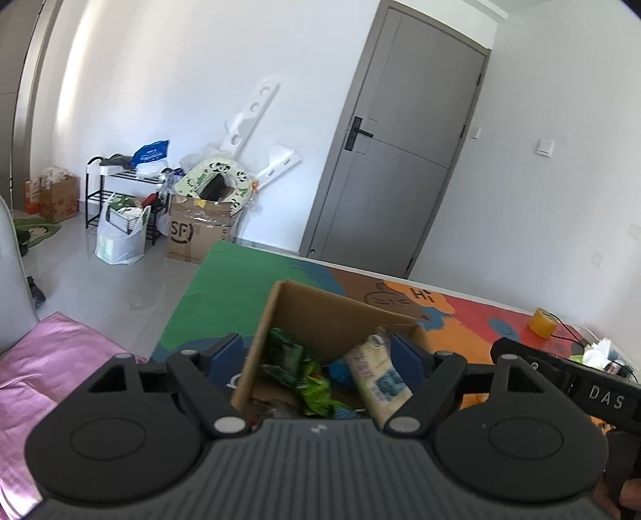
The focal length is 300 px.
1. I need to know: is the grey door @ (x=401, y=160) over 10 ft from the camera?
Nope.
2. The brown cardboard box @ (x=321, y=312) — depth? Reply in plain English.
The brown cardboard box @ (x=321, y=312) has a depth from the camera of 1.0 ft.
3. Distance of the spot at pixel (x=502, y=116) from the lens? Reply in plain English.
Along the camera's viewing axis, the spot at pixel (x=502, y=116) is 4.4 ft out.
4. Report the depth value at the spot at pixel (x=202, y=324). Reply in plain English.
Along the camera's viewing axis, the spot at pixel (x=202, y=324) is 1.1 ft out.
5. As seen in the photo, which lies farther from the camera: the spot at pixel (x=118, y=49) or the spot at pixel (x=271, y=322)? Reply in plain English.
Depth comparison of the spot at pixel (x=118, y=49) and the spot at pixel (x=271, y=322): the farther is the spot at pixel (x=118, y=49).
